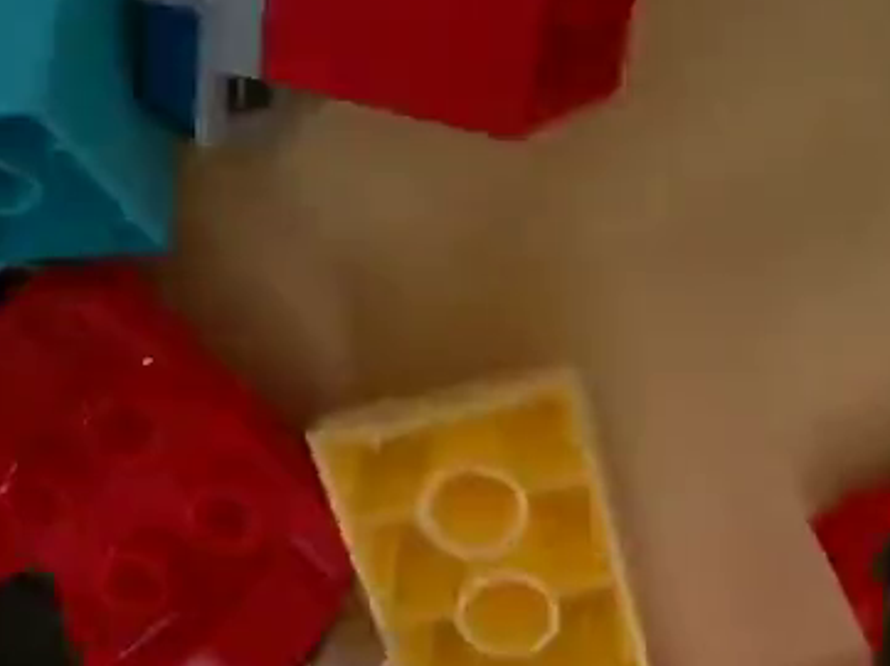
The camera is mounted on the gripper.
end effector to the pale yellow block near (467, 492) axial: 2 cm
